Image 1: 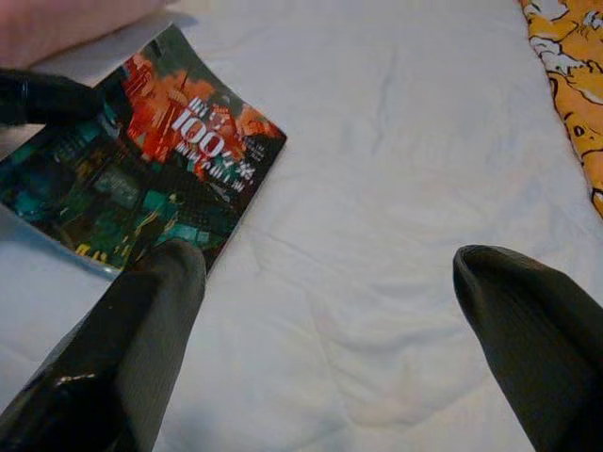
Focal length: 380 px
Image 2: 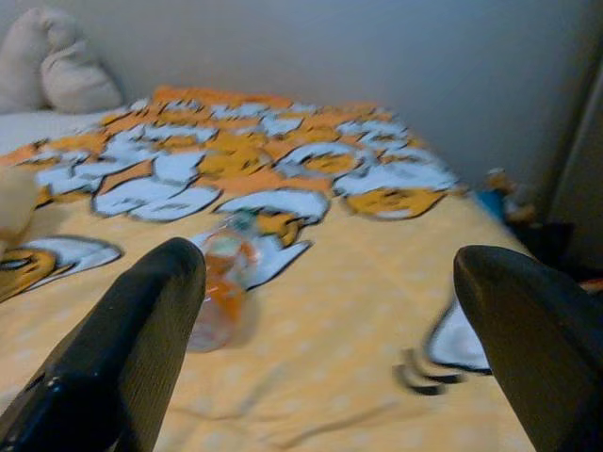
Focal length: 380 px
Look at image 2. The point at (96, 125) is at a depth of 0.981m.
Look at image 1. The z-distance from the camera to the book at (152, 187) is 0.279m.
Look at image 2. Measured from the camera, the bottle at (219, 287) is 0.284m away.
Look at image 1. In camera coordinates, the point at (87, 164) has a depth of 0.259m.
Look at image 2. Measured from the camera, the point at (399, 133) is 0.867m away.
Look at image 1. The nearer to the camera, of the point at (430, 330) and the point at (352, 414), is the point at (352, 414).
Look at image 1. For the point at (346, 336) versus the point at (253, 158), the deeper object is the point at (253, 158).
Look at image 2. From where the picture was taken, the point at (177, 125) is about 0.929m away.
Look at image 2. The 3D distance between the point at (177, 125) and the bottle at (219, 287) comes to 0.745m.
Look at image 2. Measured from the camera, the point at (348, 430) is 0.235m away.
